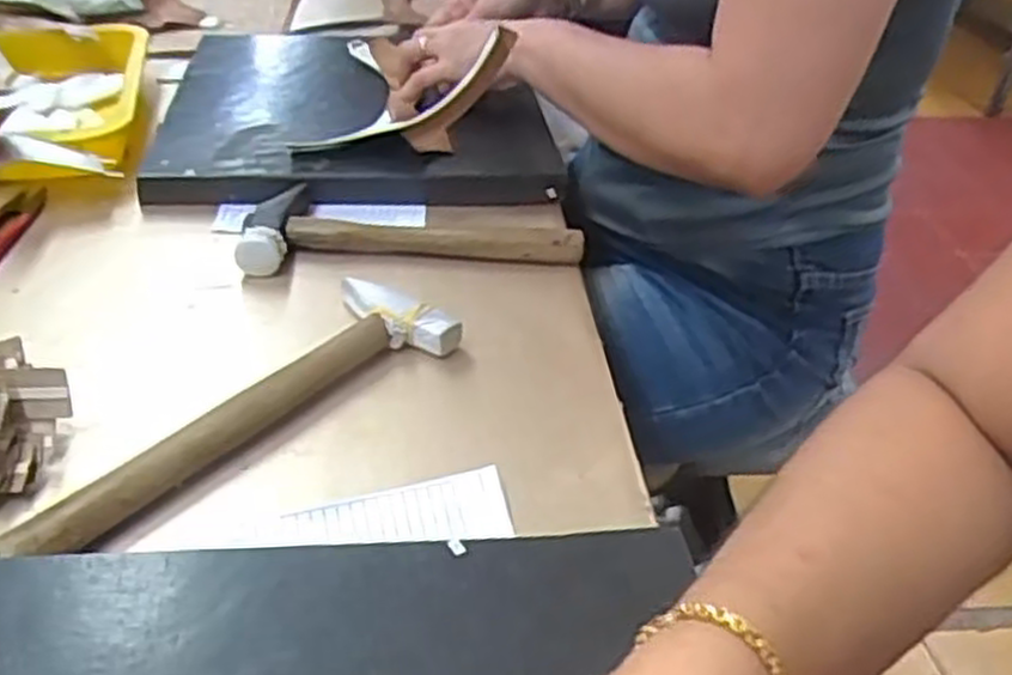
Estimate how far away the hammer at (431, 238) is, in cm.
61.6
